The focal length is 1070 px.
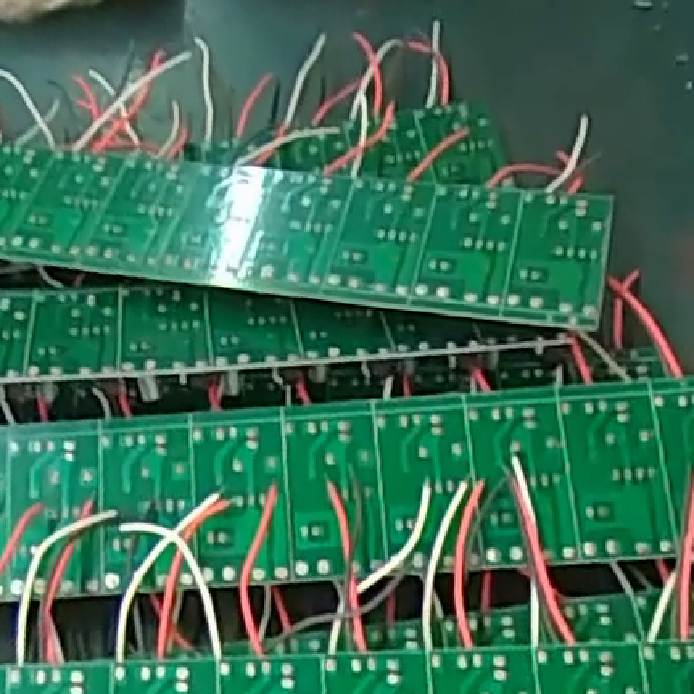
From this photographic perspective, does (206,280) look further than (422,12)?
No

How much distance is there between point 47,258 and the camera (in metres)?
0.258

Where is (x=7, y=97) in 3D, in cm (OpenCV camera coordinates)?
(-10.0, -7.3, 31.0)

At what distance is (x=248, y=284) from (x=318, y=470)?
0.152 ft

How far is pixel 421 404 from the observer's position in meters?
0.237

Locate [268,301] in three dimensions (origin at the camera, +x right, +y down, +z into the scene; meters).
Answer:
(-0.018, -0.010, 0.247)

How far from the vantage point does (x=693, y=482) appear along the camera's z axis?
0.230 metres

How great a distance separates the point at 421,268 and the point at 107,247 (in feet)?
0.249

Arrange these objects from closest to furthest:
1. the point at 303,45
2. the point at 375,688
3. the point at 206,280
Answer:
the point at 375,688 → the point at 206,280 → the point at 303,45

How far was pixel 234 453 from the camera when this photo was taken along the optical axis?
0.765ft

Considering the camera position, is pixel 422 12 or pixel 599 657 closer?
pixel 599 657

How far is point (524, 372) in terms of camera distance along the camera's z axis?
0.257 meters

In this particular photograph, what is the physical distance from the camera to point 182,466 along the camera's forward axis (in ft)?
0.762

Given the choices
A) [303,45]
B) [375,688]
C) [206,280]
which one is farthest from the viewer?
[303,45]

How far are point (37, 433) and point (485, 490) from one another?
0.098 meters

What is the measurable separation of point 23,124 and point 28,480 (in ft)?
0.405

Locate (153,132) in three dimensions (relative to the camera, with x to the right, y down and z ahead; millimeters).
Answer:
(-59, -66, 325)

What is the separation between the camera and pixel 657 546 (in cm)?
22.8

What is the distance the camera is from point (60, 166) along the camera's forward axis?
0.275m

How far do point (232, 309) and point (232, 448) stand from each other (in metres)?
0.035

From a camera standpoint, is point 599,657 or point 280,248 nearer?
point 599,657

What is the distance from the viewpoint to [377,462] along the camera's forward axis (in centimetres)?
23.3
